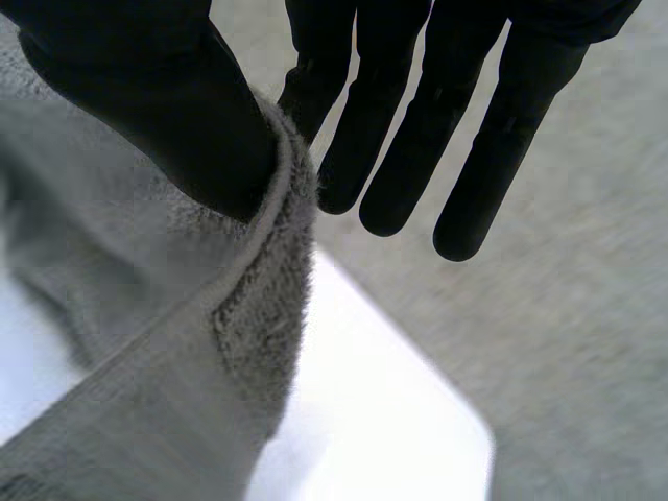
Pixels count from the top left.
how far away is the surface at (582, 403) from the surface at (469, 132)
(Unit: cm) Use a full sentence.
As the crow flies, the surface at (469, 132) to the surface at (582, 403) is 46.5 centimeters.
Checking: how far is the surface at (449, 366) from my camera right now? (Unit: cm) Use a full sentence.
The depth of the surface at (449, 366) is 72.8 centimeters.
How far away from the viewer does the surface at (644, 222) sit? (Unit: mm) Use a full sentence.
The surface at (644, 222) appears at a camera distance of 572 millimeters.
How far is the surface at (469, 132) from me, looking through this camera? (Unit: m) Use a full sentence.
Measured from the camera, the surface at (469, 132) is 0.653 meters away.
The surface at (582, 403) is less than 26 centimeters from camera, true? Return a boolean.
False
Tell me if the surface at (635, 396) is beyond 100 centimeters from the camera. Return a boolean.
False
